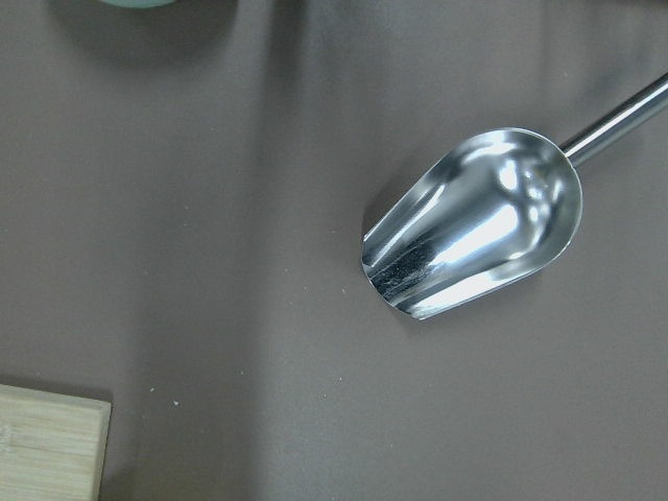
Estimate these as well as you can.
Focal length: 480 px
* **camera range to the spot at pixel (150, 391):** 34.4 cm
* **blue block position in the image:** not in the image
